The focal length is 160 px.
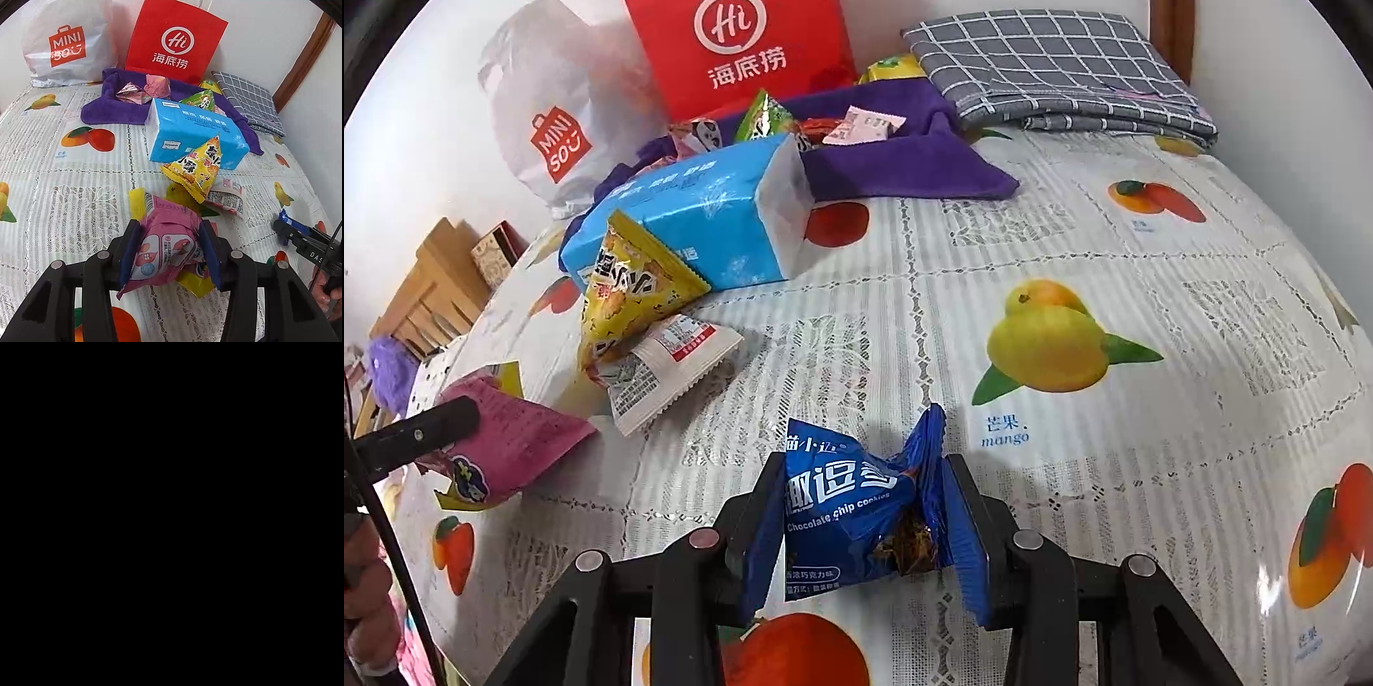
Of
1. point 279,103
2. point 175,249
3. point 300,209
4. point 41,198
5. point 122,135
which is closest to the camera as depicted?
point 175,249

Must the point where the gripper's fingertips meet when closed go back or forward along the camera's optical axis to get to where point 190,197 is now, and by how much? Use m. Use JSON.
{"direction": "forward", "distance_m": 0.076}

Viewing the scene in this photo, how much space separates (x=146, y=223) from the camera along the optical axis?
104 mm

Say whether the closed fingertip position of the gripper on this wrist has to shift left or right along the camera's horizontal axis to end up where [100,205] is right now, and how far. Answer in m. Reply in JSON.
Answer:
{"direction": "left", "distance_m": 0.074}

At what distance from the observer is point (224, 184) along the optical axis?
0.21 m

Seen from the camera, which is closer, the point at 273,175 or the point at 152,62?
the point at 273,175

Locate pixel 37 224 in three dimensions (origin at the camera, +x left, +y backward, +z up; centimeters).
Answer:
(13.5, -11.6, -5.2)

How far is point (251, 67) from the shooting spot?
0.50 meters

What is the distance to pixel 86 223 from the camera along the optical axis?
0.14 metres

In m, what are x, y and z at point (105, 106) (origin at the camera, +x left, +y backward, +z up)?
(0.103, -0.228, 0.103)

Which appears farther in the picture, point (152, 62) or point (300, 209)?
point (152, 62)

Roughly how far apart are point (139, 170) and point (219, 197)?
4.26 inches

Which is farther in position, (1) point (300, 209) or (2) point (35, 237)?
(1) point (300, 209)

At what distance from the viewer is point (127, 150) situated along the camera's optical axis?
8.76 inches

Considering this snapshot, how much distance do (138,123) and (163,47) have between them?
24.8cm

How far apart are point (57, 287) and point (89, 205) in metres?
0.12

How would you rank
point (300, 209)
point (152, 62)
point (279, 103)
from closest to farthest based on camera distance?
point (300, 209)
point (152, 62)
point (279, 103)

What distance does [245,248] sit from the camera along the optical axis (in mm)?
176

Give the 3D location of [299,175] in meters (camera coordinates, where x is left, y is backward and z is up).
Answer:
(-0.404, -0.393, -0.006)

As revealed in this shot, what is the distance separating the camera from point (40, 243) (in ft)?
0.35

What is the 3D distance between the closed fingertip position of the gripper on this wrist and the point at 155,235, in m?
0.04

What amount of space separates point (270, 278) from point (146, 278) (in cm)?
7.0

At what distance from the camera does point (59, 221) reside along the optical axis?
5.07 inches

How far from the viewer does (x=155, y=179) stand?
0.21 m

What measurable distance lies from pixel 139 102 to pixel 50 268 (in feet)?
0.95

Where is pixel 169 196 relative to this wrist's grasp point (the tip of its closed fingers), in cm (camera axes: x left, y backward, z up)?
(0.0, -6.8, 1.4)

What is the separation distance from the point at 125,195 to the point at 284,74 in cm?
84.5
